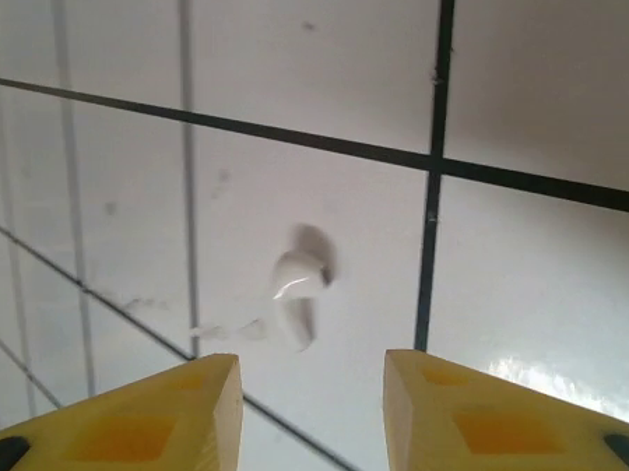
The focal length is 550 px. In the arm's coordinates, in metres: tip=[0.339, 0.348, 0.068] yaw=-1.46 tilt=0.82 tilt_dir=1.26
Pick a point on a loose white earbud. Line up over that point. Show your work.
Loose white earbud: pixel (299, 285)
Going straight down, the gripper lands at: (469, 293)
Gap right in the image: about -0.056 m
Gap up in the image: about -0.011 m
Image right, in the arm's axes = (cos(yaw), sin(yaw)) = (cos(-1.46), sin(-1.46)) = (0.111, -0.994)
Image up, in the arm's axes = (-sin(yaw), cos(yaw)) = (0.994, 0.111)
Move = gap right * image right + gap up * image up = -0.056 * (0.111, -0.994) + (-0.011) * (0.994, 0.111) = (-0.017, 0.054) m
Target = tip + move = (0.339, 0.348) + (-0.017, 0.054) = (0.322, 0.402) m
Distance to move = sqrt((-0.017)^2 + 0.054^2) = 0.057 m
Already lined up (within 0.02 m)? 0.057 >= 0.02, so no
